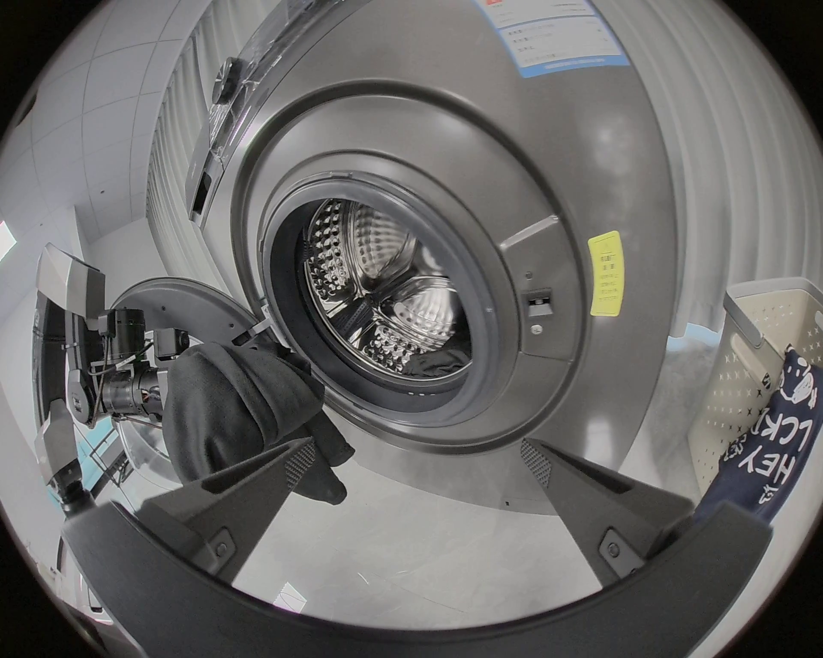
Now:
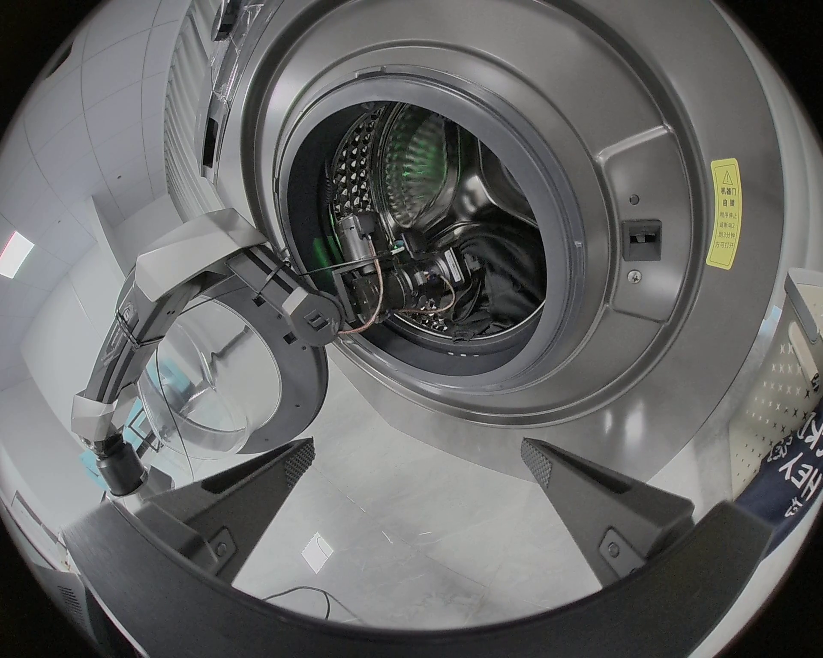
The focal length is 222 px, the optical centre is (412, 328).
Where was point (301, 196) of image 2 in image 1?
[281, 256]
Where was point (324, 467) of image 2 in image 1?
[294, 509]
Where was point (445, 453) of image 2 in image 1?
[414, 489]
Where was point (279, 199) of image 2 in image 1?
[262, 257]
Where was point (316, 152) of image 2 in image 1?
[296, 222]
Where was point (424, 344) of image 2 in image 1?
[386, 385]
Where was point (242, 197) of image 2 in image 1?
[227, 248]
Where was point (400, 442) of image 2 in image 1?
[371, 481]
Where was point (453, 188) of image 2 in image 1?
[414, 246]
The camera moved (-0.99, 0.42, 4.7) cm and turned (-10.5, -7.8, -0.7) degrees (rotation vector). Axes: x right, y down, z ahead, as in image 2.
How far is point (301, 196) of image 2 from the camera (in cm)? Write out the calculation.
Match in image 1: (281, 256)
Lens distortion: too large to triangulate
Depth ≈ 21.5 cm
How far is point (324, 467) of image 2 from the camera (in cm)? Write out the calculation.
Match in image 1: (294, 509)
Lens distortion: too large to triangulate
Depth ≈ 60.2 cm
